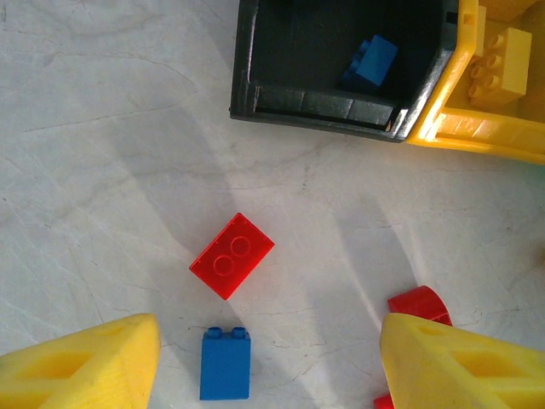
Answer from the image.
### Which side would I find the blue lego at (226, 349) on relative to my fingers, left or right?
left

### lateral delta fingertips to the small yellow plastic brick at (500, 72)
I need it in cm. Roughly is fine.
right by 17

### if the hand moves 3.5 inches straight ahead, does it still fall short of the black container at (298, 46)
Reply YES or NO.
YES

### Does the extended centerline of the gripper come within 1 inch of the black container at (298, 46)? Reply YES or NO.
NO

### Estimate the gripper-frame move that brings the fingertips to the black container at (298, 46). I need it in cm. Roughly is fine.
right by 2; up by 7; forward by 21

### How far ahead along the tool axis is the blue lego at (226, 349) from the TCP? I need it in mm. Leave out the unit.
84

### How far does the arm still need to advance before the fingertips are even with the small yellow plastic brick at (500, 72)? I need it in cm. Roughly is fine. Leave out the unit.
19

